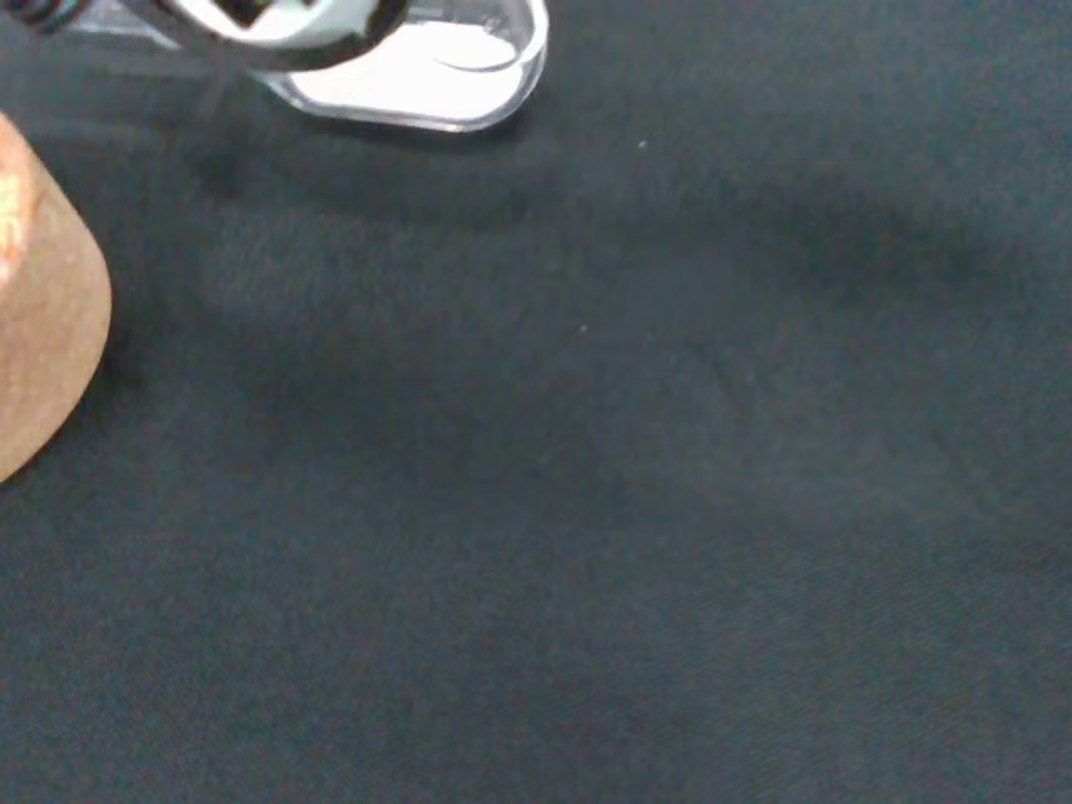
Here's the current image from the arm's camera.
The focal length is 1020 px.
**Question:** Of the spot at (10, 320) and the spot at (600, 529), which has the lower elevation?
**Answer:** The spot at (600, 529).

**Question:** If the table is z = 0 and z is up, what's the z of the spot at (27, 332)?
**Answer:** About 2.0 cm.

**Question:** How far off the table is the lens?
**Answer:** About 14.9 cm.

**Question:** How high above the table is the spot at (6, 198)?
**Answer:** About 3.1 cm.

